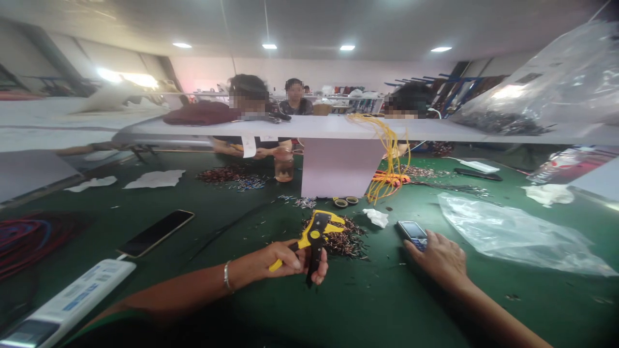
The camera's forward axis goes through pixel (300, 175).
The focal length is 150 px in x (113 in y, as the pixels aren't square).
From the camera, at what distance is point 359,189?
0.57m

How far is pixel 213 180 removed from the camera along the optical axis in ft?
2.24

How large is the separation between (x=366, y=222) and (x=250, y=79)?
0.91m

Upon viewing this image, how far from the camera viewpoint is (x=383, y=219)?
0.48 meters

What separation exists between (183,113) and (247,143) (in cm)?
15.1

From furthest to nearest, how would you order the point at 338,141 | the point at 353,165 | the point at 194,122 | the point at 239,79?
the point at 239,79 → the point at 353,165 → the point at 338,141 → the point at 194,122

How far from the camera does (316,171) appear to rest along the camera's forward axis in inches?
19.70

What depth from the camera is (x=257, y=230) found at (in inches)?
17.48

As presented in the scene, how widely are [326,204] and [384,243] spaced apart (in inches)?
8.58

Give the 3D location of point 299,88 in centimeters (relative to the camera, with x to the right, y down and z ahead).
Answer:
(-0.7, -108.8, 144.5)

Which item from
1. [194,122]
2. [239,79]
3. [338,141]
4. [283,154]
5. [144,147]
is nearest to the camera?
[194,122]

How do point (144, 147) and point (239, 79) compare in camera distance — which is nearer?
point (239, 79)

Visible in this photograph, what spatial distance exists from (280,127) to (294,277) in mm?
417

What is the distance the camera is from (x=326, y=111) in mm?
2134

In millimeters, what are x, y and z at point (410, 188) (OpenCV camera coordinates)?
(479, 71, 665)

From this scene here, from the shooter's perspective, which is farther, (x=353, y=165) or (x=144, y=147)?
(x=144, y=147)

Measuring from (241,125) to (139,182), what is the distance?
698 millimetres

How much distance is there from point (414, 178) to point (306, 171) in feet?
1.89

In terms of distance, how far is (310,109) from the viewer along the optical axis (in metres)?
1.55

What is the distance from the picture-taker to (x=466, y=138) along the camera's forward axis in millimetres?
297

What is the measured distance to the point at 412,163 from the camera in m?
0.90

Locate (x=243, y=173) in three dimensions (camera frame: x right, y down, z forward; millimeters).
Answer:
(-276, -14, 747)

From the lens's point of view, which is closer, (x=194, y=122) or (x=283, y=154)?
(x=194, y=122)
